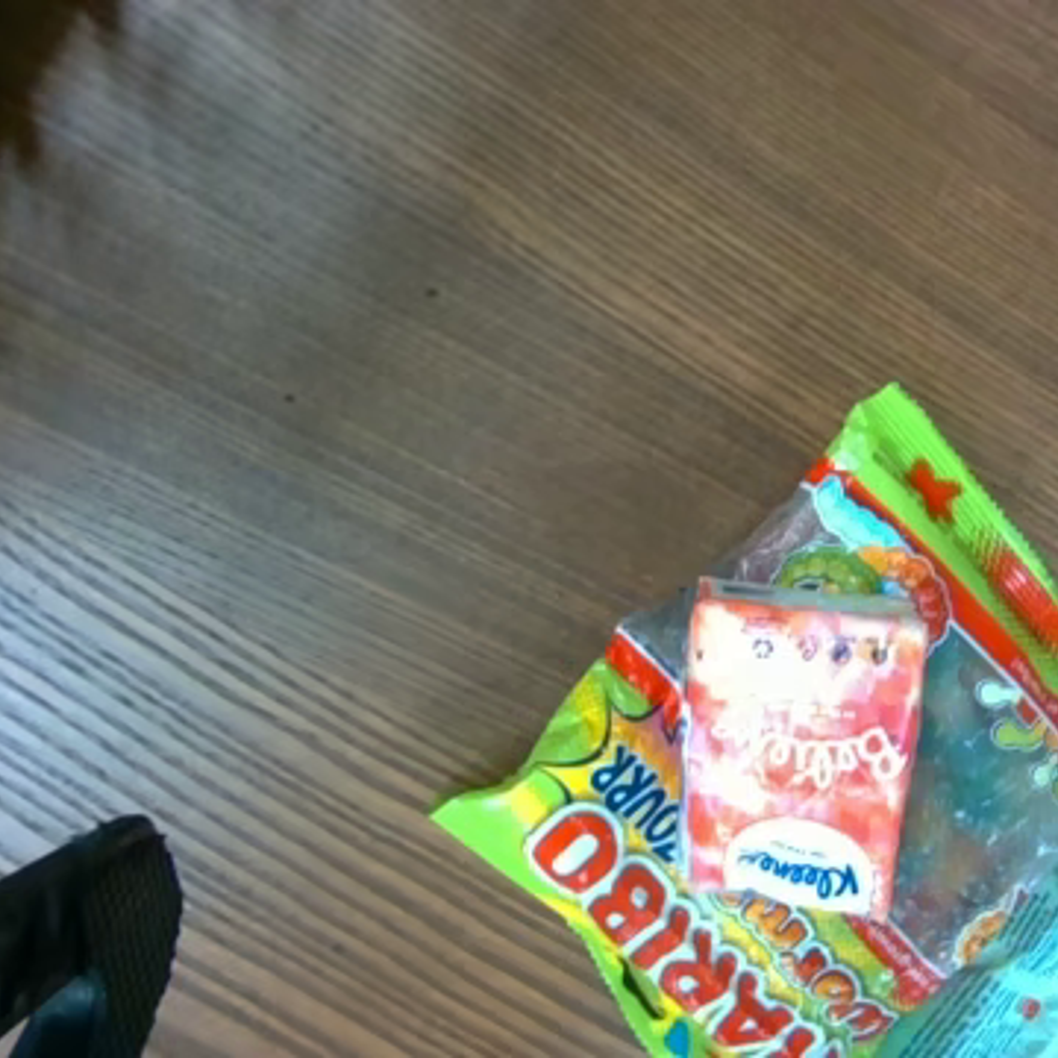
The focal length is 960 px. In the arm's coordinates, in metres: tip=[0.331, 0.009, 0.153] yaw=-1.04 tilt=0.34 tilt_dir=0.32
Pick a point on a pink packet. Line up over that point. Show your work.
Pink packet: pixel (806, 659)
Where the gripper would land: (609, 577)
Error right in the image ≈ 0.042 m
Error up in the image ≈ -0.008 m
Image right, in the arm's axes = (cos(yaw), sin(yaw)) = (cos(-1.04), sin(-1.04)) = (0.506, -0.862)
Image up, in the arm's axes = (-sin(yaw), cos(yaw)) = (0.862, 0.506)
Move = error right × image right + error up × image up = 0.042 × (0.506, -0.862) + (-0.008) × (0.862, 0.506) = (0.014, -0.040) m
New position = tip + move = (0.331, 0.009) + (0.014, -0.040) = (0.345, -0.031) m
Distance to move = √(0.014² + (-0.040)²) = 0.042 m
Lined up already (within 0.02 m)? 0.042 ≥ 0.02, so no
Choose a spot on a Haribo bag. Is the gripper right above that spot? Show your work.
Haribo bag: pixel (747, 974)
Where the gripper would land: (609, 577)
Error right in the image ≈ 0.037 m
Error up in the image ≈ -0.102 m
Image right, in the arm's axes = (cos(yaw), sin(yaw)) = (cos(-1.04), sin(-1.04)) = (0.506, -0.862)
Image up, in the arm's axes = (-sin(yaw), cos(yaw)) = (0.862, 0.506)
Move = error right × image right + error up × image up = 0.037 × (0.506, -0.862) + (-0.102) × (0.862, 0.506) = (-0.069, -0.084) m
New position = tip + move = (0.331, 0.009) + (-0.069, -0.084) = (0.262, -0.075) m
Distance to move = √((-0.069)² + (-0.084)²) = 0.109 m
Lined up (within 0.02 m)? 0.109 ≥ 0.02, so no
